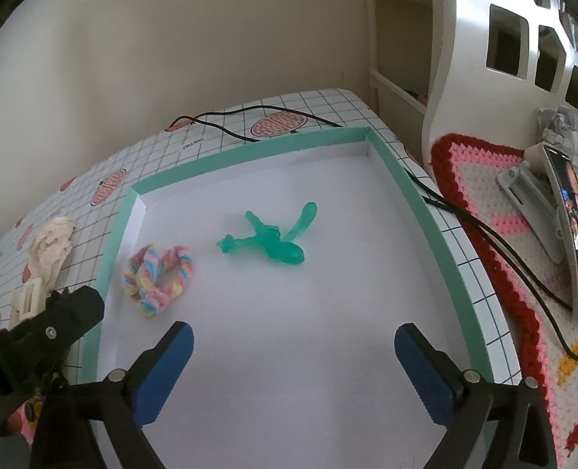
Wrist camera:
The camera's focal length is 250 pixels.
Measured from the camera, the green-rimmed box at (398, 178) is 15.9 cm away.
Measured from the camera, point (218, 274) is 15.8 cm away.
Measured from the camera, point (417, 95) is 34.9 cm away.
Measured from the camera, point (433, 174) is 19.5 cm away.
Measured from the camera, point (483, 305) is 11.8 cm away.
Measured from the camera, point (93, 224) is 23.7 cm away.
